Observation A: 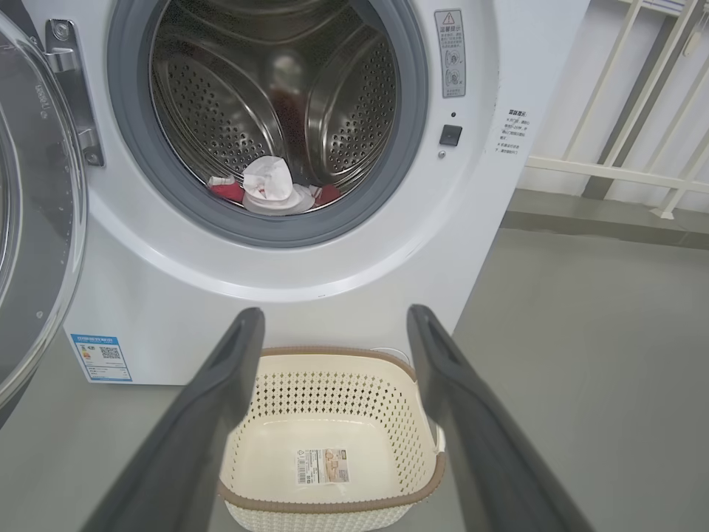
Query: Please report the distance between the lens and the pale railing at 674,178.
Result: 58.4 inches.
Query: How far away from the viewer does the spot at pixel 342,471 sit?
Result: 21.5 inches.
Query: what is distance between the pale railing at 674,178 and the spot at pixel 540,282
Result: 34.9 inches.
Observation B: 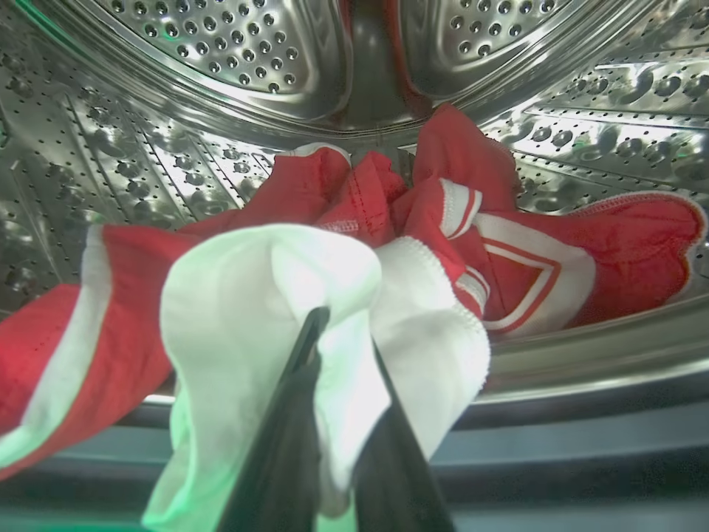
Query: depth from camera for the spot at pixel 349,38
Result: 11.7 inches.
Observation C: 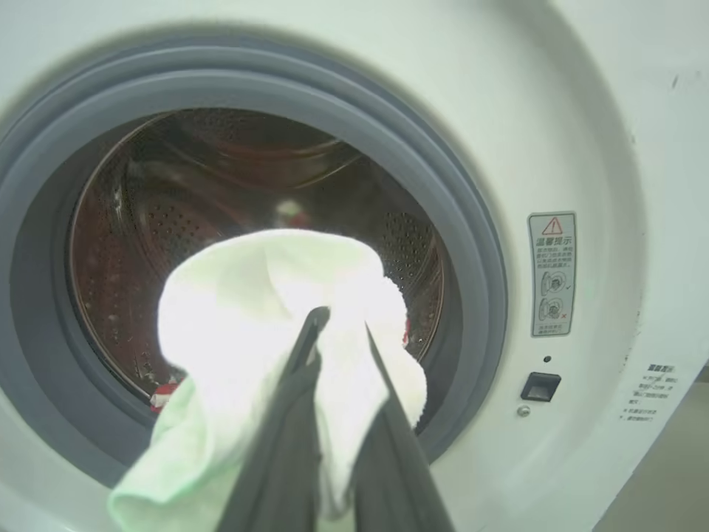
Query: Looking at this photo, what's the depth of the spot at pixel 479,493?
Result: 11.2 inches.
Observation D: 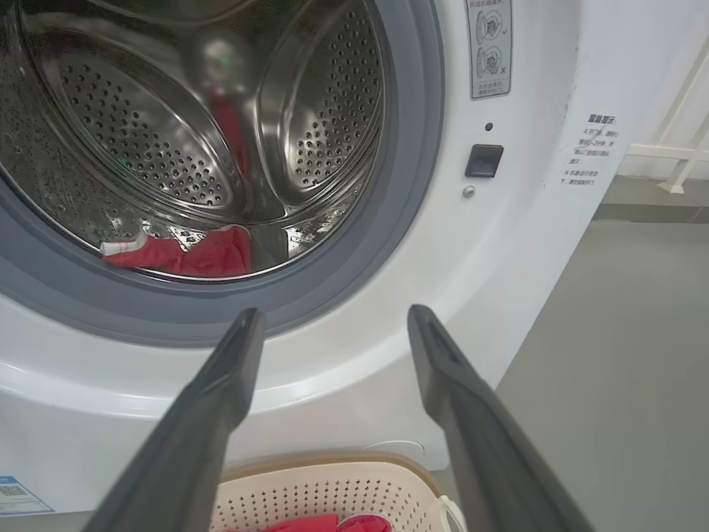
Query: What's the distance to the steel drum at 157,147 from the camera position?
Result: 21.8 inches.
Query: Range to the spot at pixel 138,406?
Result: 12.5 inches.
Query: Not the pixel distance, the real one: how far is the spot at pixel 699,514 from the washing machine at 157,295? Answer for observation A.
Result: 37.2 inches.
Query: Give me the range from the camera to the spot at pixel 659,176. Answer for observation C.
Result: 7.3 inches.
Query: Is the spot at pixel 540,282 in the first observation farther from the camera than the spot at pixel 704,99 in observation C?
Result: Yes.
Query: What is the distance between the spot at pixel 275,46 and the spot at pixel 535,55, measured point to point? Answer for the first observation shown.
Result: 19.0 inches.
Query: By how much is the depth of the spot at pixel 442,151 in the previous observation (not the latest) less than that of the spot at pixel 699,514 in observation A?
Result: 15.2 inches.
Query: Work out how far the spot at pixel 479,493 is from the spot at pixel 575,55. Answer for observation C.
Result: 12.0 inches.
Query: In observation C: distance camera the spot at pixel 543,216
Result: 8.2 inches.
